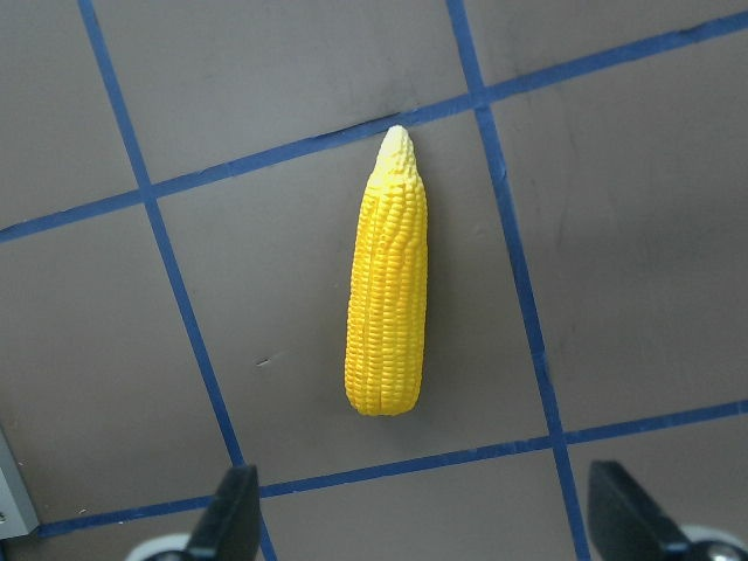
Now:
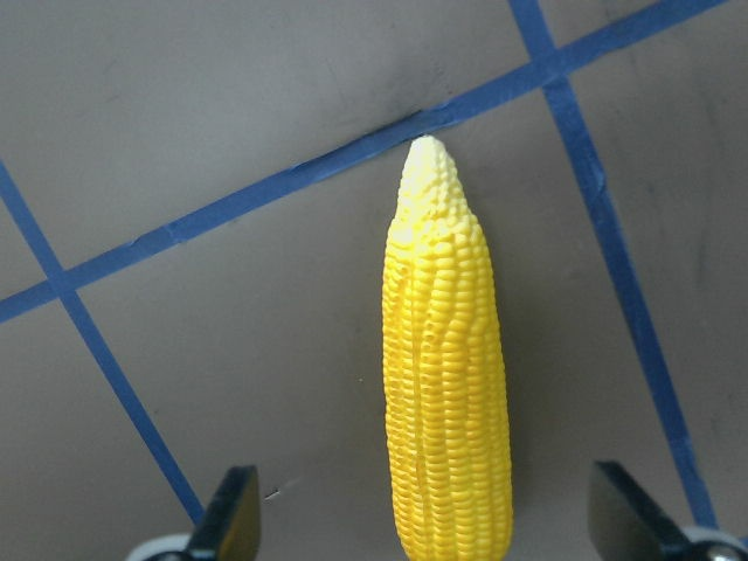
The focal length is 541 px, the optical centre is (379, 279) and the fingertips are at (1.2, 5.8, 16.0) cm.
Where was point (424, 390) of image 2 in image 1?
[374, 278]
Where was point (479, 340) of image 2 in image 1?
[412, 251]
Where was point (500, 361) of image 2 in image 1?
[425, 272]
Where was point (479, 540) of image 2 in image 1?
[396, 385]
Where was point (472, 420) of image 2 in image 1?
[401, 301]
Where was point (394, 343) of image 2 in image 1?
[360, 249]
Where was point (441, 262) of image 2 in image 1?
[395, 199]
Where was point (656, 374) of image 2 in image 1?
[527, 305]
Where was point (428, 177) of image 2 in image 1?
[395, 148]
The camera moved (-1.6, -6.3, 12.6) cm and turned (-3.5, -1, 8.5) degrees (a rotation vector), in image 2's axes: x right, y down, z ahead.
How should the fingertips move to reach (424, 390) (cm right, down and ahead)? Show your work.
Match in image 1: (374, 278)
Lens distortion: small
Corrected for the turn = (374, 278) rotated by (3.5, 1, -8.5) degrees = (381, 245)
Disparity in y = 245 - 390 = -145 px
Pixels from centre = 245 - 279 = -34 px
Depth = (focal length * move down - pixels from centre * move ahead) / disparity = (541 * (-6.3) - (-34) * 12.6) / (-145) = (-3408.3 - (-428.4)) / (-145) = -2979.9 / (-145) = 20.6 cm
Right of the camera = (x - centre x) * depth / focal length = (424 - 379) * 20.6 / 541 = 1.7 cm
Down from the camera = (y - centre y) * depth / focal length = (390 - 279) * 20.6 / 541 = 4.2 cm
From the fingertips = (right, down, depth) - fingertips = (1.7, 4.2, 20.6) - (1.2, 5.8, 16.0) = (0.5, -1.6, 4.6) cm
Is that point where the fingertips would close? no
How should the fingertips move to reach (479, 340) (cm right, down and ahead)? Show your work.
Match in image 1: (412, 251)
Lens distortion: small
Corrected for the turn = (412, 251) rotated by (3.5, 1, -8.5) degrees = (415, 212)
Disparity in y = 212 - 340 = -128 px
Pixels from centre = 212 - 279 = -67 px
Depth = (focal length * move down - pixels from centre * move ahead) / disparity = (541 * (-6.3) - (-67) * 12.6) / (-128) = (-3408.3 - (-844.2)) / (-128) = -2564.1 / (-128) = 20.0 cm
Right of the camera = (x - centre x) * depth / focal length = (479 - 379) * 20.0 / 541 = 3.7 cm
Down from the camera = (y - centre y) * depth / focal length = (340 - 279) * 20.0 / 541 = 2.3 cm
From the fingertips = (right, down, depth) - fingertips = (3.7, 2.3, 20.0) - (1.2, 5.8, 16.0) = (2.5, -3.5, 4.0) cm
Is that point where the fingertips would close? no
